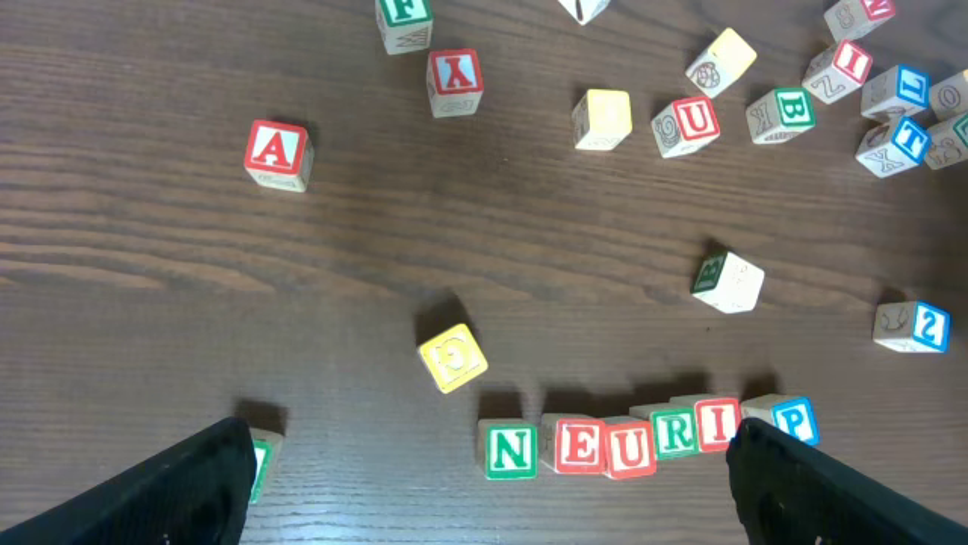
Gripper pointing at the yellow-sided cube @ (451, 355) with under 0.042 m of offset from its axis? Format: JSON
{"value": false}

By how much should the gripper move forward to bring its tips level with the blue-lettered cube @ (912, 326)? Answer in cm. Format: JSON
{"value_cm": 22.2}

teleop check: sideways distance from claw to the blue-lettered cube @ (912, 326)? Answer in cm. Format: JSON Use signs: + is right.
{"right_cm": 30.1}

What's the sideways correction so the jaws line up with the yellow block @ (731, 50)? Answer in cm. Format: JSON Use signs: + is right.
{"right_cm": 17.4}

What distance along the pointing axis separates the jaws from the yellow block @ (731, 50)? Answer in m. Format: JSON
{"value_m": 0.311}

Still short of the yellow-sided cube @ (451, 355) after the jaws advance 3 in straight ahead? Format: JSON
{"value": true}

